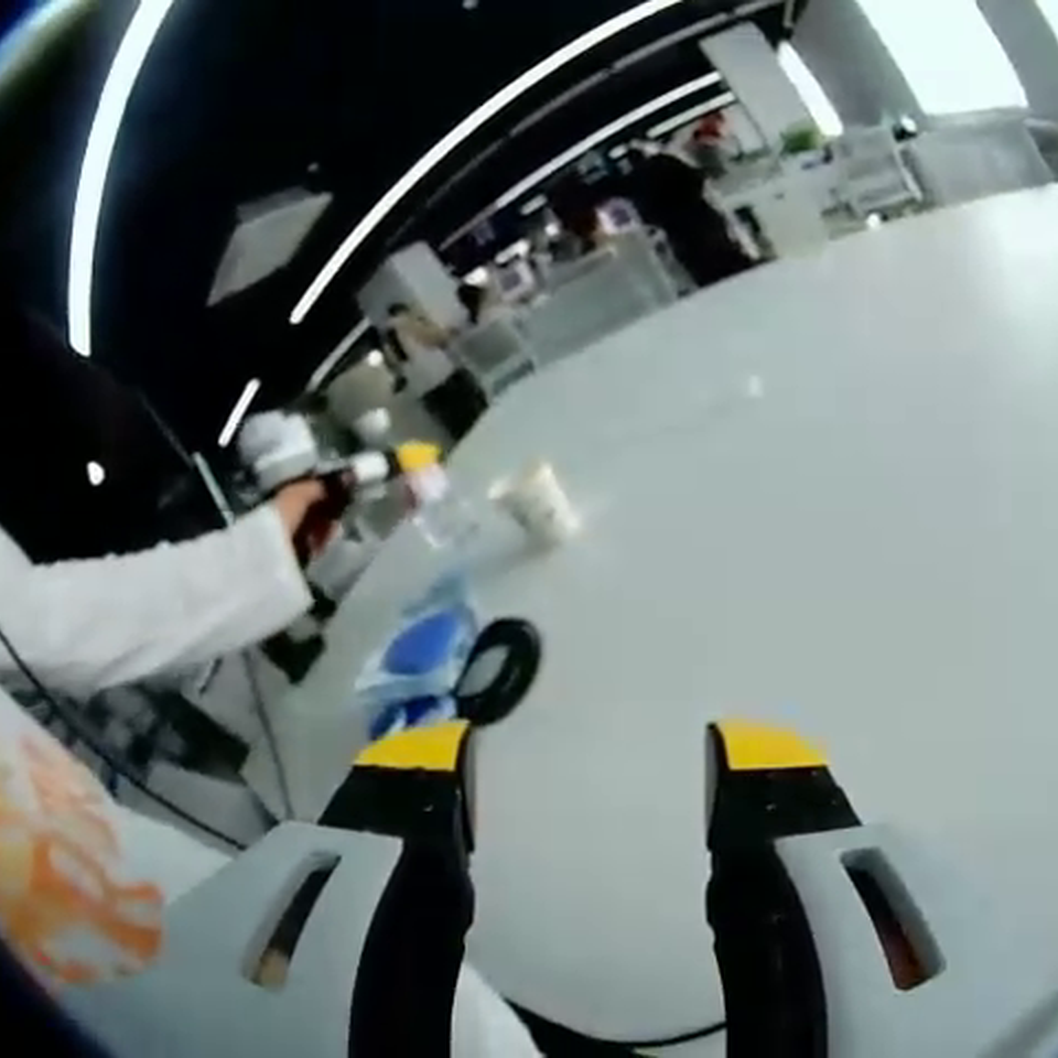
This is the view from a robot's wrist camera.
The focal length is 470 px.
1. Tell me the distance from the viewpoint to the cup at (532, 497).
About 45.6 centimetres.
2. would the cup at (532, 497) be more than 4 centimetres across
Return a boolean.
True
